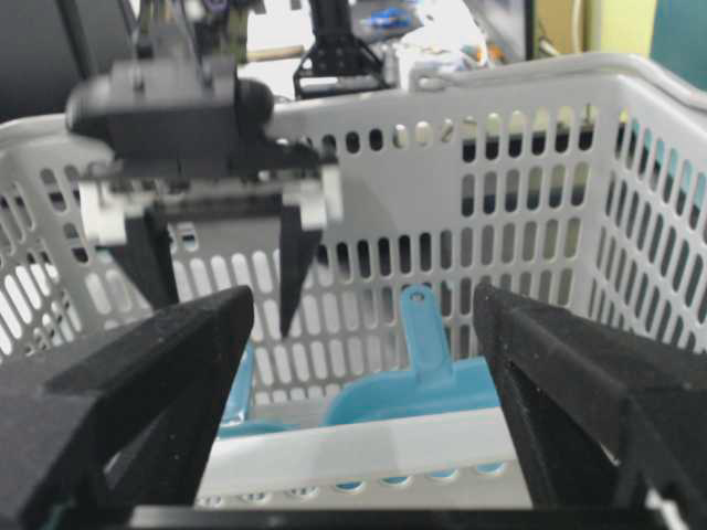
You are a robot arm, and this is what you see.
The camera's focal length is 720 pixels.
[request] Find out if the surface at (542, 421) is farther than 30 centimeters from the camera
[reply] No
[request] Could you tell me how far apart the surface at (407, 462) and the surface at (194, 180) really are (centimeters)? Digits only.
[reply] 18.9
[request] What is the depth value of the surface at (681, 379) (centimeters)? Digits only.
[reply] 9.0
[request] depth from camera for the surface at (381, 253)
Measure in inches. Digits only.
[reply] 18.4
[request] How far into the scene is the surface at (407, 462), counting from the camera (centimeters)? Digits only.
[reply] 20.1
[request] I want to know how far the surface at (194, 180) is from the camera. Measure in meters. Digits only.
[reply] 0.337
